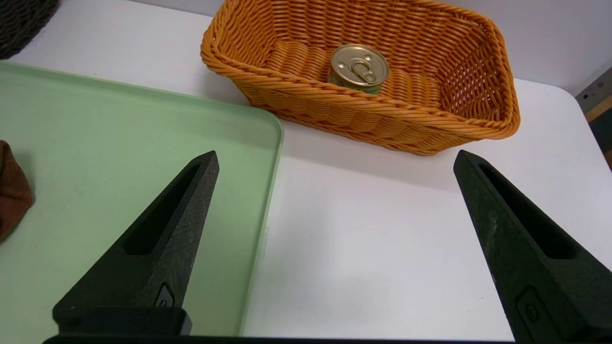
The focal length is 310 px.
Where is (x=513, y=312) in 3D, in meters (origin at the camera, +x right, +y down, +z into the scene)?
(0.054, 0.036, 0.080)

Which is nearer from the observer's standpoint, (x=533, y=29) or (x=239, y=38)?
(x=239, y=38)

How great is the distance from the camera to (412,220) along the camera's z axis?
1.009ft

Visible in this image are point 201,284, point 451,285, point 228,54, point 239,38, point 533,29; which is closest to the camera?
point 201,284

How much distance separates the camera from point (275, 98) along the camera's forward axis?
30.7 centimetres

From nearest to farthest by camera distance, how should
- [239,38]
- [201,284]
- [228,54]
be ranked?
[201,284] < [228,54] < [239,38]

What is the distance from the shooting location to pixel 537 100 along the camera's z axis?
1.430ft

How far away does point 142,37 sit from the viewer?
39.8cm

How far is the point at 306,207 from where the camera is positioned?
30.0 cm

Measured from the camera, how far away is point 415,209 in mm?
315

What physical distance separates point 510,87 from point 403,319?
0.24 m

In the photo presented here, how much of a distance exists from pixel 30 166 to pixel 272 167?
0.22m

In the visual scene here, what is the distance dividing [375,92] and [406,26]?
4.27 inches

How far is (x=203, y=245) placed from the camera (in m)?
0.27

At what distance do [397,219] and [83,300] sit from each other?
0.915 ft

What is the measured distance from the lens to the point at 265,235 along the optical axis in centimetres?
28.0

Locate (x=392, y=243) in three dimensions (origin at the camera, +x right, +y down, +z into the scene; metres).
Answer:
(0.079, 0.065, 0.292)

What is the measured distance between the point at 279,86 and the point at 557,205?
32.9 cm

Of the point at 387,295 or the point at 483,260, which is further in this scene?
the point at 483,260

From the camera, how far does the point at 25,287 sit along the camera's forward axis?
23.2cm

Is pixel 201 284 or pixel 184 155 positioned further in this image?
pixel 184 155

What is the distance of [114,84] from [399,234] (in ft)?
1.10

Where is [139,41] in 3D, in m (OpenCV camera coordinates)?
(-0.215, -0.170, 0.393)
